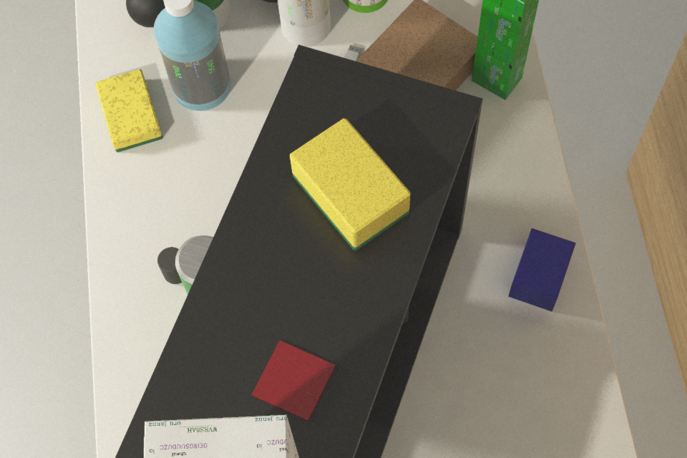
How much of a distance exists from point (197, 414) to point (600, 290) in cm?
132.1

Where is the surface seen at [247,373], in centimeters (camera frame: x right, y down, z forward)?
(-7.7, 11.5, 90.0)

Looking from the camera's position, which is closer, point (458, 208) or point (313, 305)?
point (313, 305)

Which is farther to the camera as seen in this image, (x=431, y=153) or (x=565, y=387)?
(x=565, y=387)

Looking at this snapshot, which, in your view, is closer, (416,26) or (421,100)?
(421,100)

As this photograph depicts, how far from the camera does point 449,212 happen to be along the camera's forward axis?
3.932 ft

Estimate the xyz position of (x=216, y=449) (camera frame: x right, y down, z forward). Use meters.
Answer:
(-0.080, 0.139, 0.709)

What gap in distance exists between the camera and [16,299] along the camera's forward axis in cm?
209.8

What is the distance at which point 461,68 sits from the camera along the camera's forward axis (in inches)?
50.95

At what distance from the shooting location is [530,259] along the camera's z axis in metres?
1.192

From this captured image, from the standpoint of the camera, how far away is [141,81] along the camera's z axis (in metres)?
1.318

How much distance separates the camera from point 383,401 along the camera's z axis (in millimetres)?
1165

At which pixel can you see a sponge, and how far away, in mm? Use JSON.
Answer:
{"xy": [350, 184], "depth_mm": 922}

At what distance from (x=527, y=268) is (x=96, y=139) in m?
0.519

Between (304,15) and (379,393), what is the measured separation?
1.460ft

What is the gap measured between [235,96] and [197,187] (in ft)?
0.411

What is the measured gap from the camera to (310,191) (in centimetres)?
94.6

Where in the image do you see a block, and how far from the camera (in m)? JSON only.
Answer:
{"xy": [542, 270], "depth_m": 1.187}

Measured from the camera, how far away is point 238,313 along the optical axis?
0.921 metres
